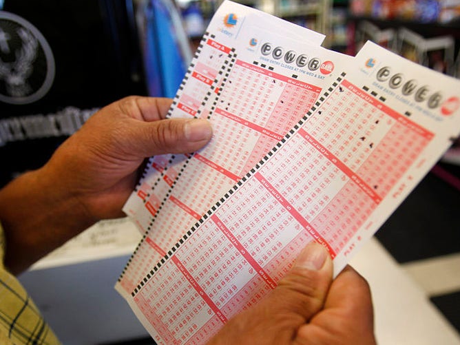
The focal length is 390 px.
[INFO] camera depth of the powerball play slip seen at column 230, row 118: 230 millimetres
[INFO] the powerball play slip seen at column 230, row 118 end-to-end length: 185 millimetres
